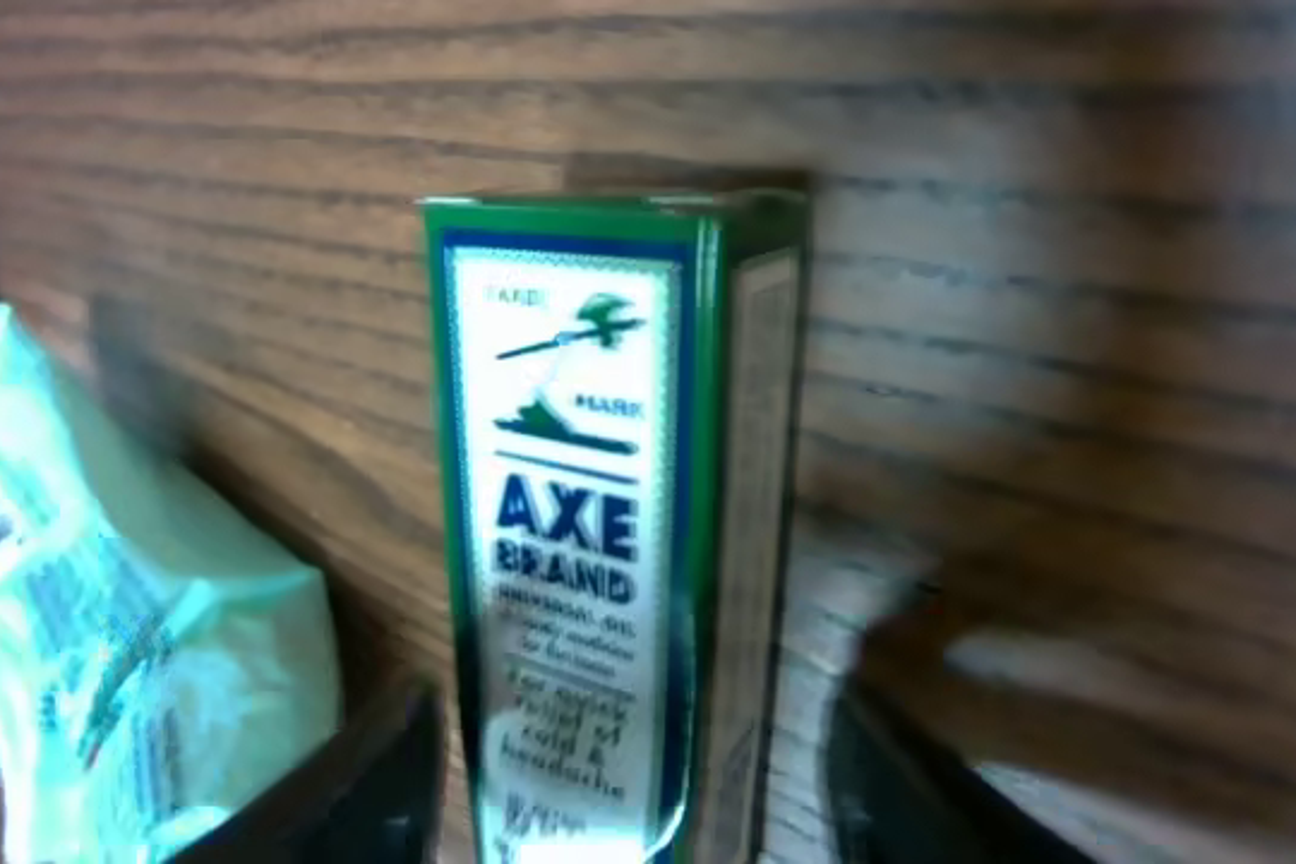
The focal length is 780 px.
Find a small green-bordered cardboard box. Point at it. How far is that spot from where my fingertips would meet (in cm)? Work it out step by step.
Where the fingertips would meet: at (627, 715), depth ≈ 9.5 cm
Small green-bordered cardboard box: at (618, 301), depth ≈ 6.6 cm
Forward = object depth - fingertip depth = 6.6 - 9.5 = -2.9 cm
Right of the fingertips ≈ -0.1 cm
Down from the fingertips ≈ -4.6 cm
Distance = √(forward² + right² + down²) = √((-2.9)² + (-0.1)² + (-4.6)²) = 5.4 cm
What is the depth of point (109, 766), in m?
0.105
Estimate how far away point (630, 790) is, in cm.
8.1
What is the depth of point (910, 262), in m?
0.080
